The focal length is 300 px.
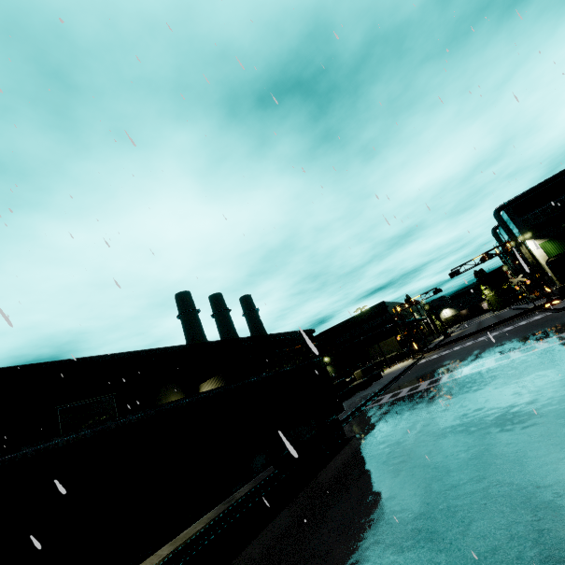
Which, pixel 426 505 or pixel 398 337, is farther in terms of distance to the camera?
pixel 398 337

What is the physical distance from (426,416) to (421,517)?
7.48 m

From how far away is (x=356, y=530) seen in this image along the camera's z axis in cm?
619

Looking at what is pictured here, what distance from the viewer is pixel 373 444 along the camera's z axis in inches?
461

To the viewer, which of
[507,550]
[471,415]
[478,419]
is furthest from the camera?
[471,415]

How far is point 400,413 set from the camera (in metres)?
14.9

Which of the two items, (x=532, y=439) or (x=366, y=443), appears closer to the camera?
(x=532, y=439)

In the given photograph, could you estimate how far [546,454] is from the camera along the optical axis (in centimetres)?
597

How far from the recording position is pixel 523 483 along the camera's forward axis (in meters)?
5.39

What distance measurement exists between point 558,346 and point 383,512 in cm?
1442

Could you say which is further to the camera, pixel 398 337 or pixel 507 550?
pixel 398 337

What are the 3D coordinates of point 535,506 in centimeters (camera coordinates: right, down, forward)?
(410, 363, 468)

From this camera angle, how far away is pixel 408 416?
1349 centimetres

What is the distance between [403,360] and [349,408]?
2903 cm

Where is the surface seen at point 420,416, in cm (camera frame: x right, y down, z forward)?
(599, 582, 1264)

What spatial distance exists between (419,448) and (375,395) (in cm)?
1570

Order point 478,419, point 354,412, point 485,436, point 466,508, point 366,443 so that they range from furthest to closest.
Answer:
point 354,412 > point 366,443 > point 478,419 > point 485,436 > point 466,508

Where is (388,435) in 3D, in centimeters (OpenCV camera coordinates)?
(436, 624, 1192)

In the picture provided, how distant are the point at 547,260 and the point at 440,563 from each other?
51.0m

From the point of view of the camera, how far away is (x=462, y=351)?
96.3 feet

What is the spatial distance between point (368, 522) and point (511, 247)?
138 ft

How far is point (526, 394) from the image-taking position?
9.89m

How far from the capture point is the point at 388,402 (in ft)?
63.6
